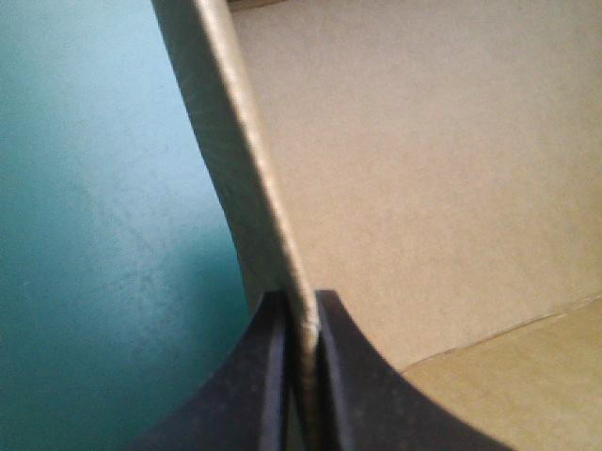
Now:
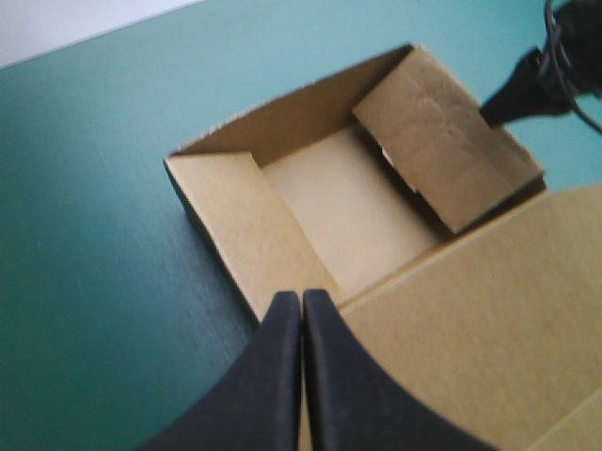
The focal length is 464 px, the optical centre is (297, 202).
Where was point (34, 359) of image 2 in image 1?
out of view
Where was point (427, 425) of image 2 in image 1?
on the gripper
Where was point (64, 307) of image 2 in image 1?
out of view
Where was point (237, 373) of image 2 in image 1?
on the gripper
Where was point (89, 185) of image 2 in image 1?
[42, 154]
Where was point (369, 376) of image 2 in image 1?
on the gripper
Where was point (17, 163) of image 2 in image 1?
out of view
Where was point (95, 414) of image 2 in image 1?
out of view
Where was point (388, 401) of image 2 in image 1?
on the gripper
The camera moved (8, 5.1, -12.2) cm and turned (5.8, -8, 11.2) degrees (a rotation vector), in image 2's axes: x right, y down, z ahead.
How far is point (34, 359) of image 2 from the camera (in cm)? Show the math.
Same point in image 1: out of view, so can't triangulate
Estimated depth ≈ 42.4 cm
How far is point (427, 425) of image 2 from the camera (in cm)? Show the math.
Same point in image 1: it moves with the camera, so can't triangulate
Estimated depth ≈ 6.3 cm
